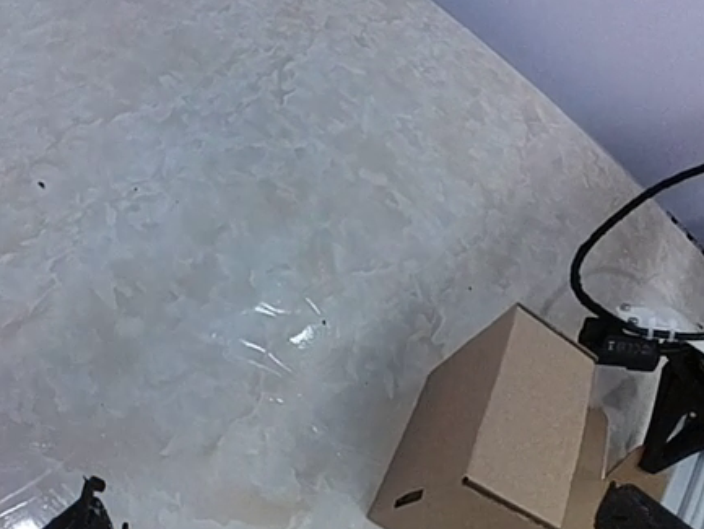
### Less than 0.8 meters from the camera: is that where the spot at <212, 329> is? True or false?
true

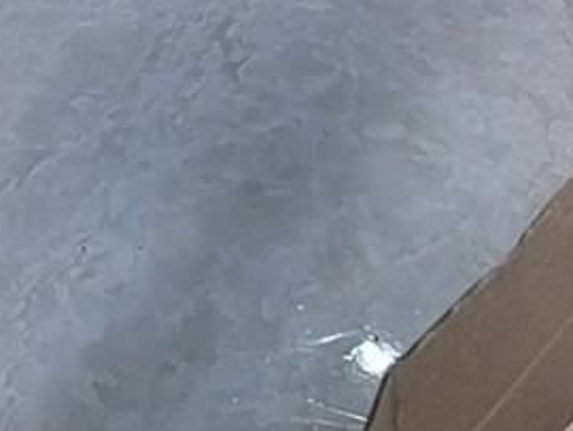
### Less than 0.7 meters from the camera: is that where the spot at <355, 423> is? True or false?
true

